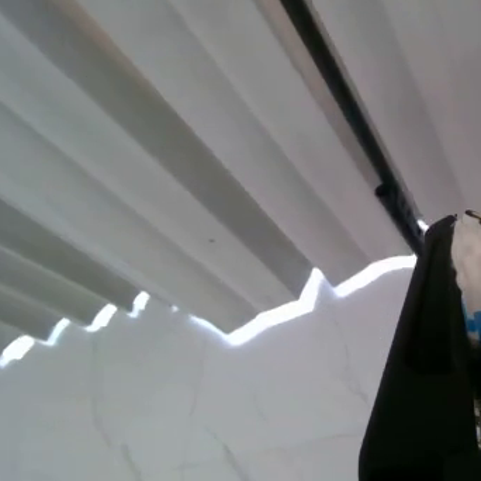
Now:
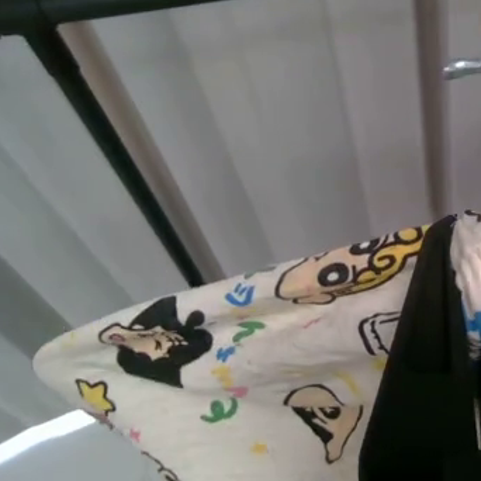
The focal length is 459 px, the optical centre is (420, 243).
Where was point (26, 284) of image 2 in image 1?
[243, 195]
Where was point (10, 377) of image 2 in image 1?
[241, 275]
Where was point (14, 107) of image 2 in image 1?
[219, 25]
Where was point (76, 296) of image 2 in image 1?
[280, 205]
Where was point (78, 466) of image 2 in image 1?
[295, 350]
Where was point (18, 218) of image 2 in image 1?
[232, 134]
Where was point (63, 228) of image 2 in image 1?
[266, 141]
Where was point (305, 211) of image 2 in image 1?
out of view
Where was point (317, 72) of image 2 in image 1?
out of view
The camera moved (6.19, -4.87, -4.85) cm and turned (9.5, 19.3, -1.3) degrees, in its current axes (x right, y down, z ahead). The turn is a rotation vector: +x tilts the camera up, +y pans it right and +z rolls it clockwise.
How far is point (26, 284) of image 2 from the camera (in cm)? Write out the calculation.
In image 1: (243, 195)
Lens distortion: too large to triangulate
Estimated depth ≈ 97.6 cm
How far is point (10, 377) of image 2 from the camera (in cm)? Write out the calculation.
In image 1: (241, 275)
Lens distortion: too large to triangulate
Estimated depth ≈ 107.9 cm
